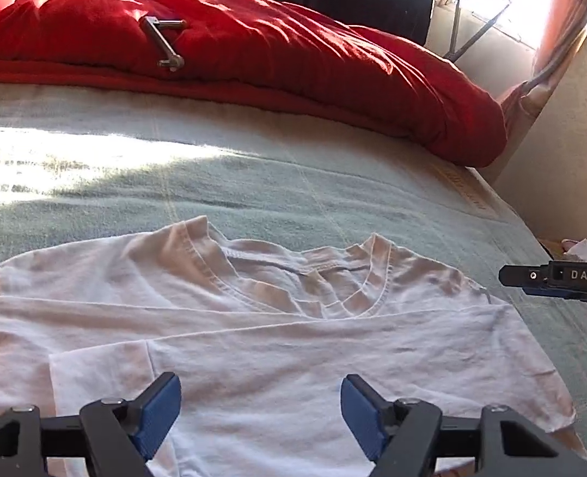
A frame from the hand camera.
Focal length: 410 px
How much distance lies between the surface at (79, 330) and the metal crank at pixel (162, 40), point to point? Answer in a sentence.

The distance separating the surface at (79, 330) and the metal crank at pixel (162, 40) is roughly 45.1 cm.

In this image, which is closer: the white T-shirt at pixel (244, 331) or the metal crank at pixel (162, 40)? Answer in a sentence.

Of the two, the white T-shirt at pixel (244, 331) and the metal crank at pixel (162, 40), the one nearest the camera is the white T-shirt.

Compute the depth difference, the surface at (570, 47) minus the surface at (79, 330). Answer in a sentence.

Subtracting the depth of the surface at (79, 330) from that of the surface at (570, 47) gives 123.6 cm.

